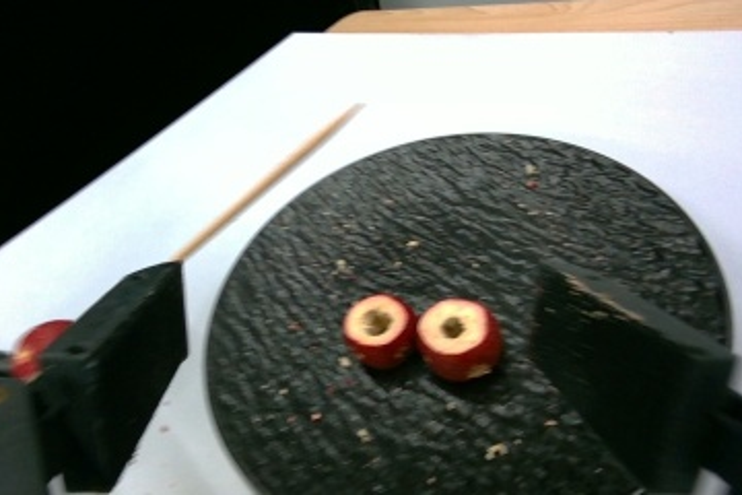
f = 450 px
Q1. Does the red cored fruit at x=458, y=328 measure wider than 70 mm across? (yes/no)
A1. no

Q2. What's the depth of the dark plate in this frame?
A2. ~231 mm

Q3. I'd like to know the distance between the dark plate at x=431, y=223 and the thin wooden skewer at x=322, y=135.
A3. ~168 mm

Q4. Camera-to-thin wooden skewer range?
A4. ~368 mm

